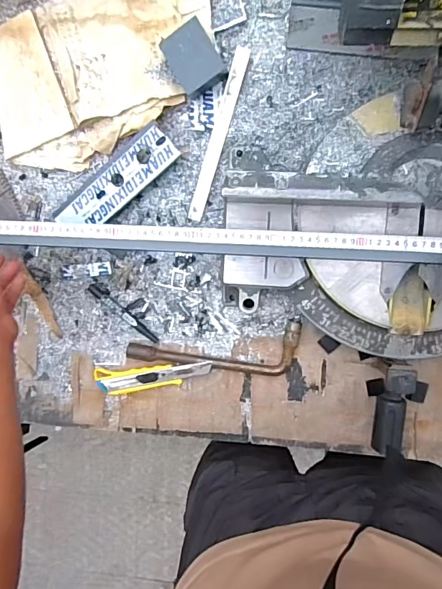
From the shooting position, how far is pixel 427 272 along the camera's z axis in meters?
0.51

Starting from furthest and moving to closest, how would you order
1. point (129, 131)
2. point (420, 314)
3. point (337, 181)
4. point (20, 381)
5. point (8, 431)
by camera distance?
1. point (20, 381)
2. point (129, 131)
3. point (420, 314)
4. point (337, 181)
5. point (8, 431)

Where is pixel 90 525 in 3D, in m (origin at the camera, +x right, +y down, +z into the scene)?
(-0.456, 0.807, 1.465)

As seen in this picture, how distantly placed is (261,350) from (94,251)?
0.30 metres

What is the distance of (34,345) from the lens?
677 millimetres

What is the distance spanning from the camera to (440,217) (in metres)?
0.50

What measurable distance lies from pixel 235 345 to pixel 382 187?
11.89 inches

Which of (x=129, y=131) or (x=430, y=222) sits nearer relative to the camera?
(x=430, y=222)

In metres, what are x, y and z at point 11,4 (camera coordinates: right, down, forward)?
(-0.310, -0.428, 0.620)

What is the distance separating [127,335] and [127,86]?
365 mm

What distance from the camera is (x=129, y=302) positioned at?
0.64 m

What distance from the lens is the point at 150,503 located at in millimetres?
1435

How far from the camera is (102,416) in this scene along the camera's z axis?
65.6 cm

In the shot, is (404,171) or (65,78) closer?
(404,171)

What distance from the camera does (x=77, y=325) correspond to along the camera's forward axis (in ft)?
2.17

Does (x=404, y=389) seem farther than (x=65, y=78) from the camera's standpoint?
No

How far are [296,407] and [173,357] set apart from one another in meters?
0.20

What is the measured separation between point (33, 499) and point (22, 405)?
100.5 centimetres

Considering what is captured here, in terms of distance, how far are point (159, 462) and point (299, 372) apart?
973mm

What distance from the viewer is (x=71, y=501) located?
1.46 m

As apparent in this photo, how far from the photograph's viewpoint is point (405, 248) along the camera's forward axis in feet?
1.59

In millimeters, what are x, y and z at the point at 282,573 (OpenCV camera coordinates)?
(68, 310, 467)

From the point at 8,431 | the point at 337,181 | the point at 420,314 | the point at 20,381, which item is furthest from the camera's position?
the point at 20,381
